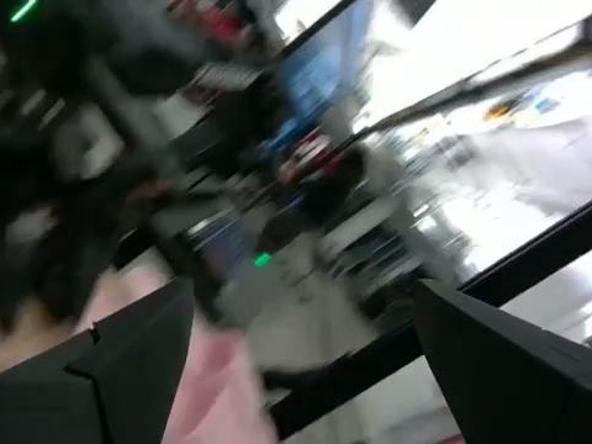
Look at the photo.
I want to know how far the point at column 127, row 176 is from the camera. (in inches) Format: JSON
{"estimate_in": 8.8}
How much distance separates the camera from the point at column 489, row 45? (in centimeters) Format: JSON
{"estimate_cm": 289.5}
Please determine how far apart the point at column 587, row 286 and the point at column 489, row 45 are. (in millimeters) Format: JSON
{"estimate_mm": 1956}
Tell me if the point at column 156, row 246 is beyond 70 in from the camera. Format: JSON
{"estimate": false}
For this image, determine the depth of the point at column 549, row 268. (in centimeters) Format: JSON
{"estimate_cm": 45.6}
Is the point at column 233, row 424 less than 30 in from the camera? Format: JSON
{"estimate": true}
